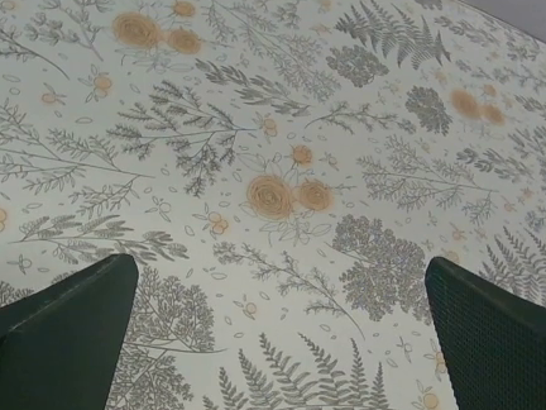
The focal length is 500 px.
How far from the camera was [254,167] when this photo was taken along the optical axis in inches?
15.86

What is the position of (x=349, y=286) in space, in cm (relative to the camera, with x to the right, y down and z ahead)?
(6.0, 6.4, 38.7)

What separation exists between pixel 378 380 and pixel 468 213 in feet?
0.655

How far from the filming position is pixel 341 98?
47.9 cm

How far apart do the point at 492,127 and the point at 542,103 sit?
12.0 centimetres

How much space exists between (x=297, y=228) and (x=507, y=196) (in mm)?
254

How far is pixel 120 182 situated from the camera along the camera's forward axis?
35.3cm

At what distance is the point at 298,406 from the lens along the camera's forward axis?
330 millimetres

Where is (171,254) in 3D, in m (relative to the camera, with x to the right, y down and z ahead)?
(-0.070, 0.035, 0.344)

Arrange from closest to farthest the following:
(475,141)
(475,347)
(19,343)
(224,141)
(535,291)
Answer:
1. (19,343)
2. (475,347)
3. (224,141)
4. (535,291)
5. (475,141)

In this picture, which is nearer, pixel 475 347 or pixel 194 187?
pixel 475 347

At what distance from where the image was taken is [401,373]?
0.370 meters

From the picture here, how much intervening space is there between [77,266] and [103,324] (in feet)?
0.680

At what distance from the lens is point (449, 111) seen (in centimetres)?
53.4

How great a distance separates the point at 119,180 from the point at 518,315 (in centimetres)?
30.4

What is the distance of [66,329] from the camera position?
0.345 feet

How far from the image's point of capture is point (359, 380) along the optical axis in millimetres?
355

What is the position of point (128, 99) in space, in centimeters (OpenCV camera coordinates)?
(-11.2, -8.2, 38.6)

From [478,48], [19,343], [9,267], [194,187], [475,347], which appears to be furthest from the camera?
[478,48]

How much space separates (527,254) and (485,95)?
0.200 m

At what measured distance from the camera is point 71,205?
1.090 feet

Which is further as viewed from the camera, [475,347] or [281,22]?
[281,22]
